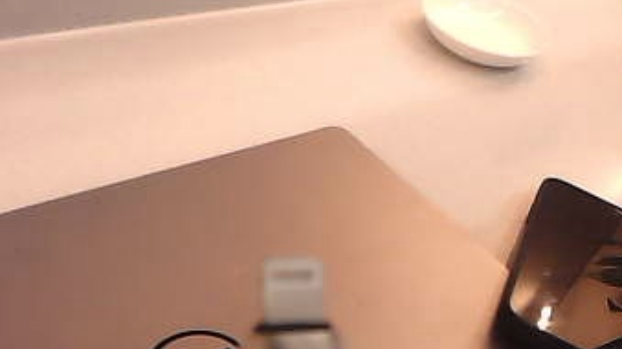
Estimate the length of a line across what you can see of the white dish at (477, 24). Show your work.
Actual size: about 9.5 cm
Edges: (421, 11), (538, 45)
Apparent size = sqrt((538 - 421)^2 + (45 - 11)^2) = 122 px
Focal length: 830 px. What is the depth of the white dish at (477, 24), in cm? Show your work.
Distance from the camera = focal length * actual size / apparent size = 830 * 9.5 / 122 = 64.6 cm
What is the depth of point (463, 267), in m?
0.401
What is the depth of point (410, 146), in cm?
51.0
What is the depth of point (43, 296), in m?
0.325
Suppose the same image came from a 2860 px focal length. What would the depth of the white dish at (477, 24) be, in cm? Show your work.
Distance from the camera = focal length * actual size / apparent size = 2860 * 9.5 / 122 = 222.7 cm
